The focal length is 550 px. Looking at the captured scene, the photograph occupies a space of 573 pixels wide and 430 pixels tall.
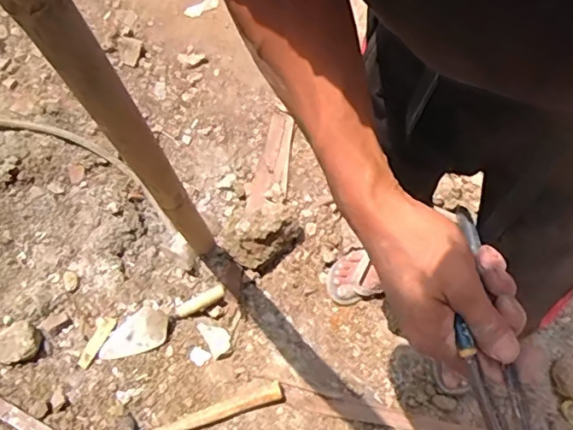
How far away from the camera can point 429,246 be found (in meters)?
0.339

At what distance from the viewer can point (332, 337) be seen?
1.157 m

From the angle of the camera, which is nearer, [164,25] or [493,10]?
[493,10]

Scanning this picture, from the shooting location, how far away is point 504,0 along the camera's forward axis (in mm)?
303

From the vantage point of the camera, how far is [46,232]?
1.312 meters

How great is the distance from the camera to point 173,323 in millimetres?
1225

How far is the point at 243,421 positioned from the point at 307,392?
0.139 m

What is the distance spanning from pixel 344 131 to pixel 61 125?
4.025 feet

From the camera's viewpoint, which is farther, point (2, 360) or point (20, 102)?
point (20, 102)

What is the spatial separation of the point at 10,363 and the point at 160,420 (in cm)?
37.1

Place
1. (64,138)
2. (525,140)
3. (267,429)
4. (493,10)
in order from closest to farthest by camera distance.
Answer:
1. (493,10)
2. (525,140)
3. (267,429)
4. (64,138)

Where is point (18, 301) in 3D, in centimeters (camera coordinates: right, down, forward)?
(-62.0, 19.9, 125.9)

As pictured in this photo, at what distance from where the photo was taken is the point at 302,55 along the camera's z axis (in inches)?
13.96

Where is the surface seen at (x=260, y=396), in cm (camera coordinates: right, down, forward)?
(-5.2, 35.5, 107.7)

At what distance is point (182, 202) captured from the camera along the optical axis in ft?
3.207

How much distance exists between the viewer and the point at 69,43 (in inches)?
21.96

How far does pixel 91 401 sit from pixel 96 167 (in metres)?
0.567

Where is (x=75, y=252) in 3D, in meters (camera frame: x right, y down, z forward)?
(-0.509, 0.091, 1.314)

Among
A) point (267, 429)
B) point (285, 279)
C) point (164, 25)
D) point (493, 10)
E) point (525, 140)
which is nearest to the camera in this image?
point (493, 10)

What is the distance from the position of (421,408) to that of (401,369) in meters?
0.082

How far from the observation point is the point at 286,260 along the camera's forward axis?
126.1 cm

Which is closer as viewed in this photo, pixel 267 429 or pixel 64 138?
pixel 267 429

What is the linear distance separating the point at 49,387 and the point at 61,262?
0.959ft
